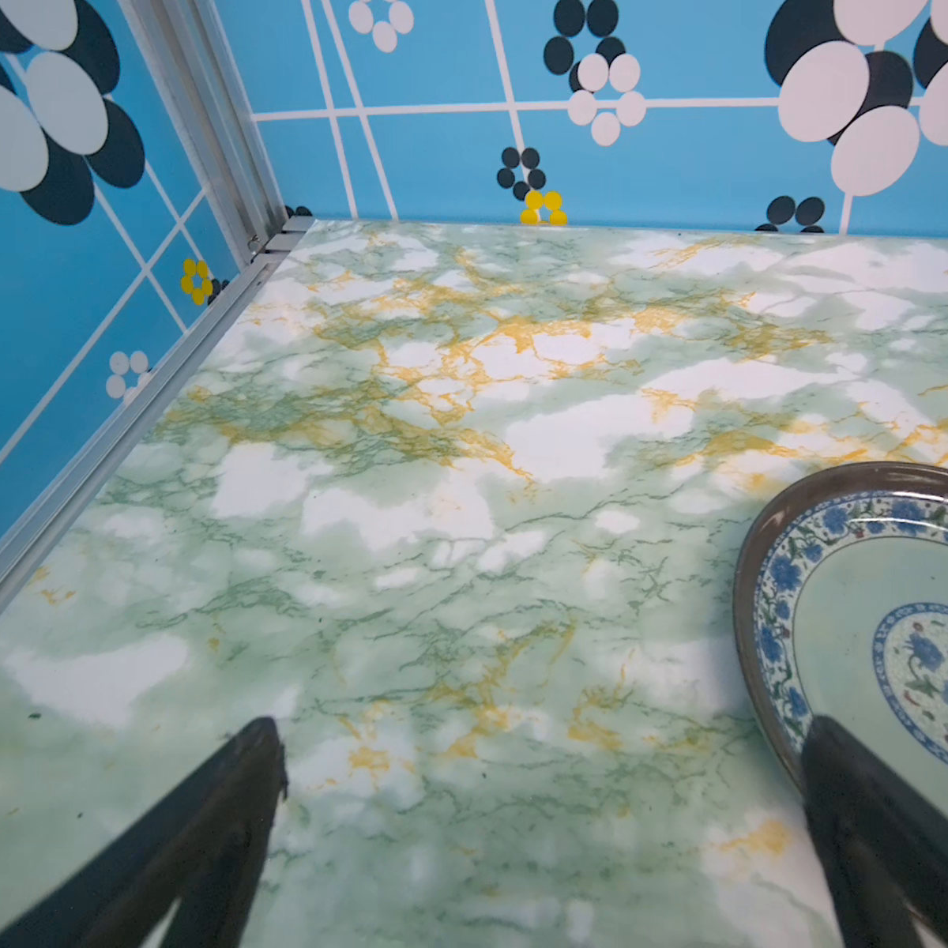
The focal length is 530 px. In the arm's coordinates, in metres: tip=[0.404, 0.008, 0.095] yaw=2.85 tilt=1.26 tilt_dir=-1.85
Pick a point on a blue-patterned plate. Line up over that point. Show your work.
Blue-patterned plate: pixel (938, 617)
Spot straight below the gripper: (540, 851)
Error right in the picture ≈ 0.145 m
Error up in the picture ≈ 0.061 m
Picture right, in the arm's axes = (cos(yaw), sin(yaw)) = (cos(2.85), sin(2.85)) = (-0.958, 0.287)
Picture up, in the arm's axes = (-sin(yaw), cos(yaw)) = (-0.287, -0.958)
Move = error right · picture right + error up · picture up = 0.145 · (-0.958, 0.287) + 0.061 · (-0.287, -0.958) = (-0.156, -0.017) m
New position = tip + move = (0.404, 0.008) + (-0.156, -0.017) = (0.248, -0.009) m
Length of the move = √((-0.156)² + (-0.017)²) = 0.157 m
Already lined up (within 0.02 m)? 0.157 ≥ 0.02, so no
